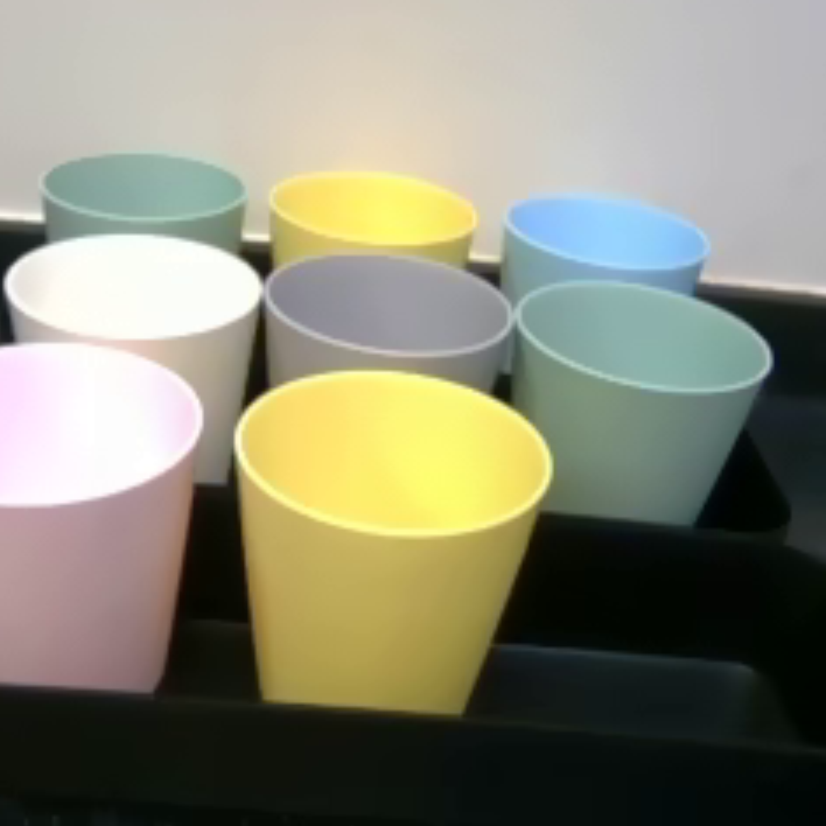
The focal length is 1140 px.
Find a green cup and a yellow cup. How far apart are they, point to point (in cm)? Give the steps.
Green cup: pixel (635, 446), depth ≈ 31.9 cm
Yellow cup: pixel (397, 467), depth ≈ 30.4 cm
Offset across the image ≈ 6.8 cm
Depth offset = 31.9 − 30.4 = 1.5 cm
Distance = √(offset across the image² + depth offset²) = √(6.8² + 1.5²) = 7.0 cm
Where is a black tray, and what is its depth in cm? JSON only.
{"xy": [698, 624], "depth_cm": 33.4}
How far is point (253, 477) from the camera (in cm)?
25.3
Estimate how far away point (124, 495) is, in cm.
24.4
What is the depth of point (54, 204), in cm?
39.1
